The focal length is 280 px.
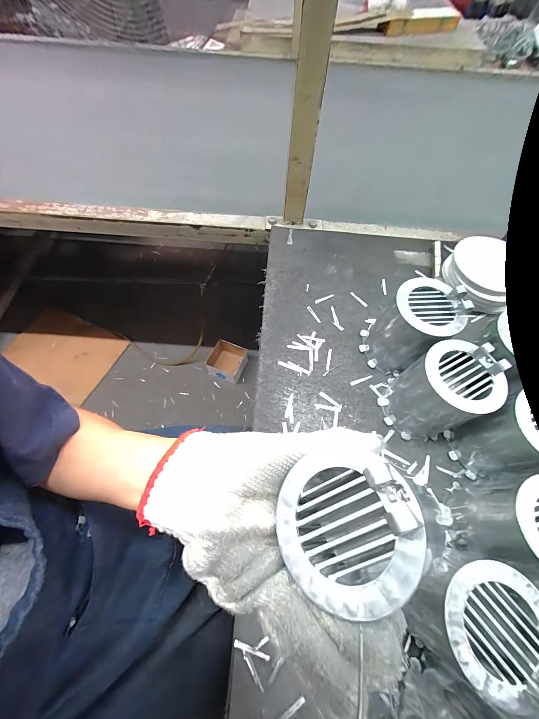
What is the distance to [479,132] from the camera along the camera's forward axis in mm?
912

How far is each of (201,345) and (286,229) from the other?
0.857m

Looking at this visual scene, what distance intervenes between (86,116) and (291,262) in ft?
3.260

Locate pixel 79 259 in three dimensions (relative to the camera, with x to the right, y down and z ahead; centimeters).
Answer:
(-110.8, -58.4, 165.3)

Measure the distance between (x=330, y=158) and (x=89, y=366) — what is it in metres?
1.276

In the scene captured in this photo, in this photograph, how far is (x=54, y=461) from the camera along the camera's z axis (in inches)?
9.77

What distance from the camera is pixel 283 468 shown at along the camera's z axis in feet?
0.645

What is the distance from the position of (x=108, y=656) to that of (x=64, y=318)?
139.5 centimetres

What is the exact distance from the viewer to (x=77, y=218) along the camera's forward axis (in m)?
0.569

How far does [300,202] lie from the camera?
0.532 m

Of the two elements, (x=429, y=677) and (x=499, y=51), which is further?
(x=499, y=51)

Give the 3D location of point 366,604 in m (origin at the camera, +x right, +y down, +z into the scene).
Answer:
(0.049, 0.124, 0.144)

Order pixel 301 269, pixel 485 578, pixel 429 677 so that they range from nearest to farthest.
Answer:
pixel 485 578, pixel 429 677, pixel 301 269

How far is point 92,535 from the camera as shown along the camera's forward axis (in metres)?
0.318

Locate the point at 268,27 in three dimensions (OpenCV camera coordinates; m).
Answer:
(-0.002, -1.054, 0.903)

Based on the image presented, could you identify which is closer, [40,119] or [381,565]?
[381,565]

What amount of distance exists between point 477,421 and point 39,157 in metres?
1.479

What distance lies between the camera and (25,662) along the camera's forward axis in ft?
0.676

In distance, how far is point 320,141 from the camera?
915 millimetres

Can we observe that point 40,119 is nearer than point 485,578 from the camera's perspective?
No

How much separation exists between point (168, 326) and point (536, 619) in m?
1.368

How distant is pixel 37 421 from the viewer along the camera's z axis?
0.248m

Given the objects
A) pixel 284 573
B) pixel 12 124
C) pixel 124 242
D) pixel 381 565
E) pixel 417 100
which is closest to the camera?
pixel 381 565
